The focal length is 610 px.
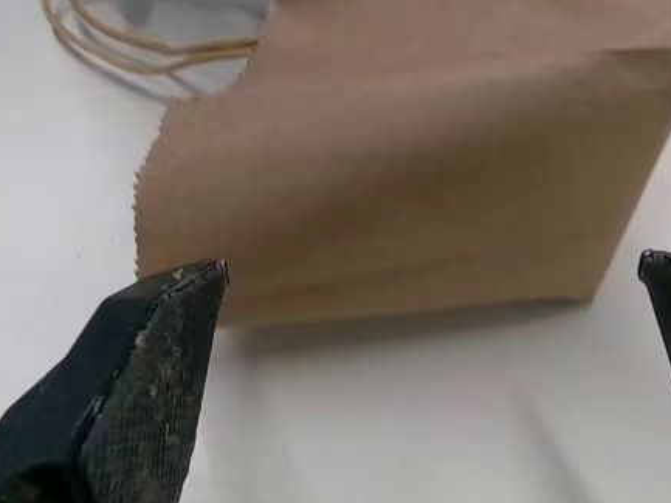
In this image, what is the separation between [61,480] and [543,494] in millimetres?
133

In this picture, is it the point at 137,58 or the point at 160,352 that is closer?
the point at 160,352

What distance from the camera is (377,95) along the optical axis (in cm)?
13.2

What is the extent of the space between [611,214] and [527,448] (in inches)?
2.62

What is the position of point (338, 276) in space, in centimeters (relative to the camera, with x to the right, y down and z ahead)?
(0.1, 0.6, 14.9)

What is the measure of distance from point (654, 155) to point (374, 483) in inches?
4.15

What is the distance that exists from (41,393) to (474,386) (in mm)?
130

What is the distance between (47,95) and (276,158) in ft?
0.434

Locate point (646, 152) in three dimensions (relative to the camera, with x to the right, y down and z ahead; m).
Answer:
(0.072, -0.023, 0.135)

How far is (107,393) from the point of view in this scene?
2.54 inches

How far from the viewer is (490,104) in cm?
12.6

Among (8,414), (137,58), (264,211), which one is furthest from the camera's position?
(137,58)

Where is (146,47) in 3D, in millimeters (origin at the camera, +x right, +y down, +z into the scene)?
(-74, -80, 240)

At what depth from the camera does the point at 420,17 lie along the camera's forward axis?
157 mm

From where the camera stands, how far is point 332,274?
0.485ft

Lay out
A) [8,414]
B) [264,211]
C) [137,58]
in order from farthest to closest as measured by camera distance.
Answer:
[137,58] → [264,211] → [8,414]

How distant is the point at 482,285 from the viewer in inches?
6.46

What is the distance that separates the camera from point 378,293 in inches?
6.22

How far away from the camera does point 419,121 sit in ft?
0.422

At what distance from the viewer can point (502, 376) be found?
0.574 feet

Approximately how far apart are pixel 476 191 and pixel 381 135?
0.025 meters

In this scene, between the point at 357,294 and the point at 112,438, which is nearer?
the point at 112,438
